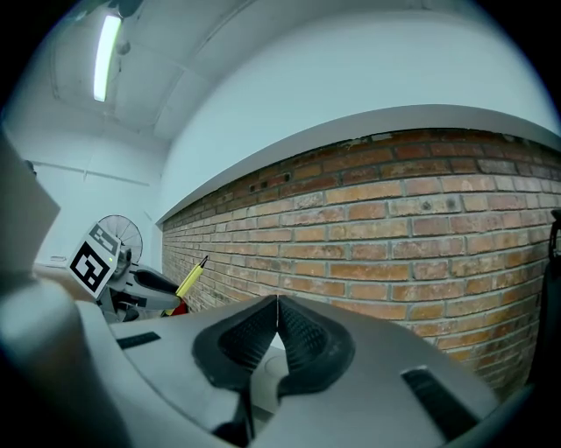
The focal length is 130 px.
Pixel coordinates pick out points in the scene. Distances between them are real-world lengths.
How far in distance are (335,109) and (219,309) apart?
0.446 meters

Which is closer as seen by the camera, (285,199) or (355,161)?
(355,161)

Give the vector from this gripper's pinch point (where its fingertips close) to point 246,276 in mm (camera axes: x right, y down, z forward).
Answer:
(-148, 186, 455)

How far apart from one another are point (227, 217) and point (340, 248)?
576 mm

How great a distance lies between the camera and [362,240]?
337 mm

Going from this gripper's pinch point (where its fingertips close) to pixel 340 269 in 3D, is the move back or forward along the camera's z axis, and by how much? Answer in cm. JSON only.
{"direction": "forward", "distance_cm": 25.4}

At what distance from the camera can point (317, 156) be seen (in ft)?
1.432

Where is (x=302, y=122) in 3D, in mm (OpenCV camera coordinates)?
(61, -291, 320)

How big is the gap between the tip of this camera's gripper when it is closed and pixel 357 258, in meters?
0.324

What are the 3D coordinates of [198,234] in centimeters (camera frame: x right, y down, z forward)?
(-60.7, 7.5, 88.0)

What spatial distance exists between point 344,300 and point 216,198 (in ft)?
2.775

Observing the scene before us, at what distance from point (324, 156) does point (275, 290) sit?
52.2 centimetres

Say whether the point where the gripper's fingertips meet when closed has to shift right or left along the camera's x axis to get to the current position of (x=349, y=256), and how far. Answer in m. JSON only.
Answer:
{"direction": "right", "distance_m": 0.203}

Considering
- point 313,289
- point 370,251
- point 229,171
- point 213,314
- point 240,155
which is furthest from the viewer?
point 229,171

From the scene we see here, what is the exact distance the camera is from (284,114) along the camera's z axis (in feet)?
1.182

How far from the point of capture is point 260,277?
0.518 m

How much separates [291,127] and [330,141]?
12.8 cm

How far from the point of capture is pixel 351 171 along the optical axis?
370 mm

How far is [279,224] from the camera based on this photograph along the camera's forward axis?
49.7 cm

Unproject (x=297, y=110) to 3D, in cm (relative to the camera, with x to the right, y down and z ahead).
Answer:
(5.0, -34.9, 33.3)

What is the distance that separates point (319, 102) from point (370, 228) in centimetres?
39.0

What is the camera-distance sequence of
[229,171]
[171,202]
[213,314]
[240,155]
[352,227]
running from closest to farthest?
1. [213,314]
2. [352,227]
3. [240,155]
4. [229,171]
5. [171,202]

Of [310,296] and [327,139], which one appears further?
[310,296]

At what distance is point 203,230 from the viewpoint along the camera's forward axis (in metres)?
0.832

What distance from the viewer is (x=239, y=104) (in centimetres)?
53.9

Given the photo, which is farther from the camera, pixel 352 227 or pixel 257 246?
pixel 257 246

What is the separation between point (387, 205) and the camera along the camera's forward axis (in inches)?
12.09
